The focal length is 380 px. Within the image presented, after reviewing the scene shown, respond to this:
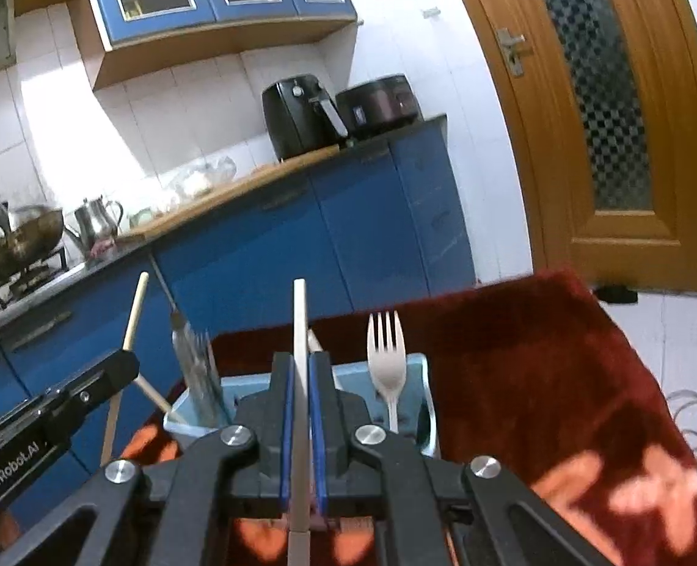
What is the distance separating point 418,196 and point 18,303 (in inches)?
49.40

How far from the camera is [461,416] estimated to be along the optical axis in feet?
1.01

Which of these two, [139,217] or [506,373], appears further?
[139,217]

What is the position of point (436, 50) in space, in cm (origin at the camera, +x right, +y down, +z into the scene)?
(38.0, -90.8, 125.7)

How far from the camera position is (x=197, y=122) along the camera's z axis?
1205 mm

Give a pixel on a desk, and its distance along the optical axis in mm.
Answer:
[570,362], 305 mm

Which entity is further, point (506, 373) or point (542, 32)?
point (542, 32)

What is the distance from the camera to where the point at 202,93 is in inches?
47.37

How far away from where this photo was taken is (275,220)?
0.91m

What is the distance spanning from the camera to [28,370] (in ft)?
1.68

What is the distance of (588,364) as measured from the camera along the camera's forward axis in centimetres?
29.1

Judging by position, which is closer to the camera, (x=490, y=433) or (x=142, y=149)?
(x=490, y=433)

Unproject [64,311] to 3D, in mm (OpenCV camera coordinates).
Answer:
(-537, 61, 564)

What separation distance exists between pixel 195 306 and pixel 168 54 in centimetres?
87.4

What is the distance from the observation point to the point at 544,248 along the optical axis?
4.573 feet

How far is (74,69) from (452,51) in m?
1.39

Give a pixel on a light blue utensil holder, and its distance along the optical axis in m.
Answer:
[412, 381], 0.246 m

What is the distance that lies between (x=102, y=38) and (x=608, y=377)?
1.23m

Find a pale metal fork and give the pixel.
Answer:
[297,455]

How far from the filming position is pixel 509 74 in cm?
113.2
